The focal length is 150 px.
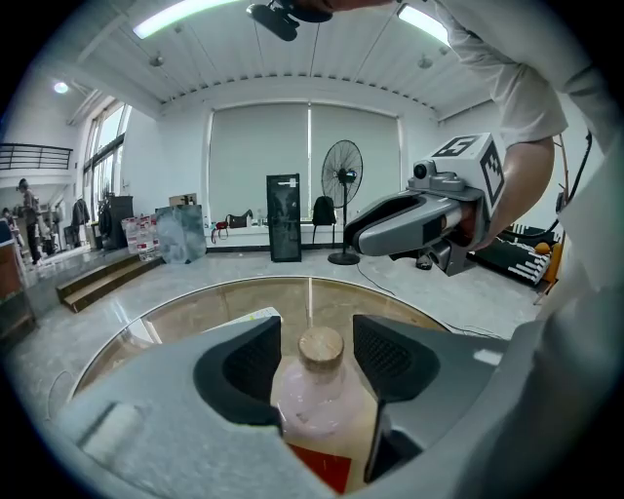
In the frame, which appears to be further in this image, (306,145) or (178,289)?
(306,145)

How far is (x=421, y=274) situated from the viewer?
1.357 meters

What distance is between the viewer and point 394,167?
236.6 centimetres

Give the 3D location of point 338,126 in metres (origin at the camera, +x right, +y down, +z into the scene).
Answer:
(0.437, -2.071, 2.102)

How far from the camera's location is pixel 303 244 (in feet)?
7.713

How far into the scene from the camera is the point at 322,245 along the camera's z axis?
239.6 cm

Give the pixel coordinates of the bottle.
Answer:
(314, 390)

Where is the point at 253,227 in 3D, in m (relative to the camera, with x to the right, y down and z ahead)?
(-0.945, -0.298, 2.237)

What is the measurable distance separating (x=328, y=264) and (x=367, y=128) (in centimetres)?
251.5

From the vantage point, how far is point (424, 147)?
84.12 inches

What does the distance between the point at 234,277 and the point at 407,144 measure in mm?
3417

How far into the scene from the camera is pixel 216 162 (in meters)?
2.027

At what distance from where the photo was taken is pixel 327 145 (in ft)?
7.138

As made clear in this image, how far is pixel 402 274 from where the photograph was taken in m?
1.400

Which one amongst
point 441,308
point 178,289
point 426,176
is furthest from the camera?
point 178,289

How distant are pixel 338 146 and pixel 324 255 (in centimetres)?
141.7

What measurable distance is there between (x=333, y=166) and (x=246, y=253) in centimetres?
177.2

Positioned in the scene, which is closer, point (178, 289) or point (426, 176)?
point (426, 176)
